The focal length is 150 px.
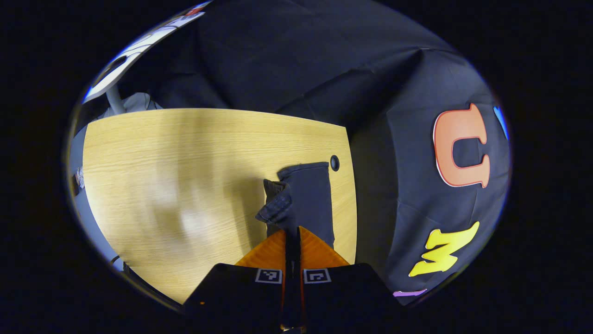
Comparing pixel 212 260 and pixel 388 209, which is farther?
pixel 388 209

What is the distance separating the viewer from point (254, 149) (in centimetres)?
27.6

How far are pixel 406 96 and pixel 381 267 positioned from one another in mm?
838

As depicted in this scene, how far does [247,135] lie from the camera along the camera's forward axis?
0.869 feet

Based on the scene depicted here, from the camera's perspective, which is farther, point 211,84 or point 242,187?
point 211,84

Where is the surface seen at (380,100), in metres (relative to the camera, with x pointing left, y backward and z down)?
(-0.311, -0.423, -0.287)

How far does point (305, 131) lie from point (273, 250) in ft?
1.153

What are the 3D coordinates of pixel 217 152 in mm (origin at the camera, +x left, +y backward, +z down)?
(132, -222, -33)

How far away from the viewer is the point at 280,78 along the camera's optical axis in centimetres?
53.5

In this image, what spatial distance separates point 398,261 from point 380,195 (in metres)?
0.389

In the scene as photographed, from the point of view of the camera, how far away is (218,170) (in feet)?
0.730

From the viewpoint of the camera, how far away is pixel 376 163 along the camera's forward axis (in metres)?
0.486

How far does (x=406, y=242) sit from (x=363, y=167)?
407 millimetres

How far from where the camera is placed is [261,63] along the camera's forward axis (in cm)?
47.7

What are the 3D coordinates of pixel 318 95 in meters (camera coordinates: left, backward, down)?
(-0.105, -0.590, -0.381)

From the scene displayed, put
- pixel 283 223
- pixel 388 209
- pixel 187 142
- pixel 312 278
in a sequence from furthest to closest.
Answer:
pixel 388 209
pixel 187 142
pixel 283 223
pixel 312 278

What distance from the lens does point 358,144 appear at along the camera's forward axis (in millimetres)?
547

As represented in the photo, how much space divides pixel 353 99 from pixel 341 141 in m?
0.219

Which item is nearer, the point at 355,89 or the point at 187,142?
the point at 187,142

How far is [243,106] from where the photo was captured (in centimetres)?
64.0

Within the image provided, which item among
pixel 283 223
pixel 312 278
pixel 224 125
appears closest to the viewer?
pixel 312 278

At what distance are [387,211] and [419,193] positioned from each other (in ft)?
0.506

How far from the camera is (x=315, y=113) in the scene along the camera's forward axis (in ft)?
2.133
